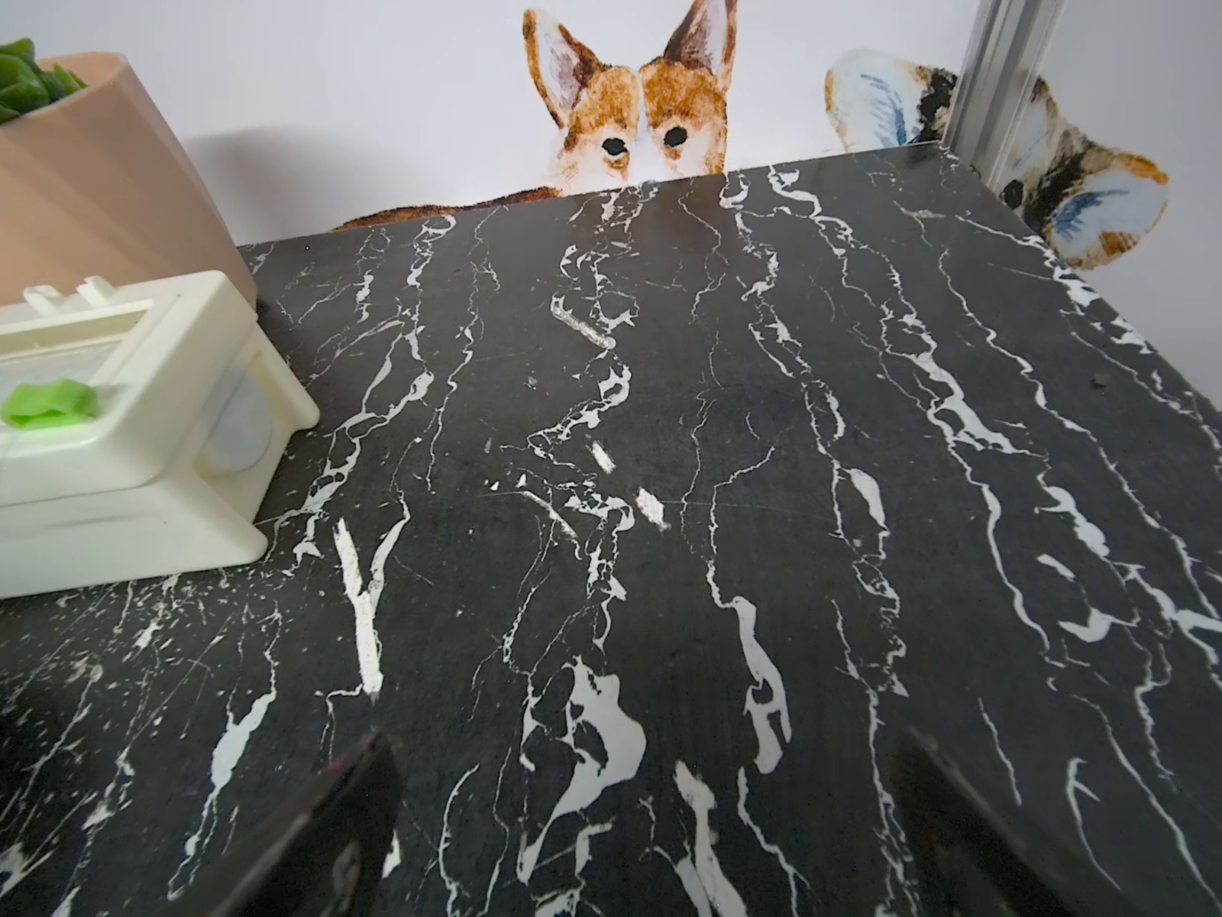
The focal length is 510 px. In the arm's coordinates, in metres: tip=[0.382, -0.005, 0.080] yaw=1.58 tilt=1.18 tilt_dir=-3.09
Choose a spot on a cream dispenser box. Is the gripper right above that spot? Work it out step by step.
Cream dispenser box: at (97, 468)
Spot straight below the gripper: (676, 822)
Offset right in the image ≈ -0.177 m
Offset up in the image ≈ 0.082 m
Image right, in the arm's axes = (cos(yaw), sin(yaw)) = (cos(1.58), sin(1.58)) = (-0.009, 1.000)
Image up, in the arm's axes = (-sin(yaw), cos(yaw)) = (-1.000, -0.009)
Move = offset right × image right + offset up × image up = -0.177 × (-0.009, 1.000) + 0.082 × (-1.000, -0.009) = (-0.080, -0.178) m
Goal = tip + move = (0.382, -0.005) + (-0.080, -0.178) = (0.302, -0.183) m
Distance to move = √((-0.080)² + (-0.178)²) = 0.195 m
Lined up (within 0.02 m)? 0.195 ≥ 0.02, so no
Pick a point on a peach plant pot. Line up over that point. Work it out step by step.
Peach plant pot: at (72, 182)
Spot straight below the gripper: (676, 822)
Offset right in the image ≈ -0.254 m
Offset up in the image ≈ 0.211 m
Image right, in the arm's axes = (cos(yaw), sin(yaw)) = (cos(1.58), sin(1.58)) = (-0.009, 1.000)
Image up, in the arm's axes = (-sin(yaw), cos(yaw)) = (-1.000, -0.009)
Move = offset right × image right + offset up × image up = -0.254 × (-0.009, 1.000) + 0.211 × (-1.000, -0.009) = (-0.209, -0.256) m
Goal = tip + move = (0.382, -0.005) + (-0.209, -0.256) = (0.173, -0.261) m
Distance to move = √((-0.209)² + (-0.256)²) = 0.330 m
Lined up already (within 0.02 m)? 0.330 ≥ 0.02, so no
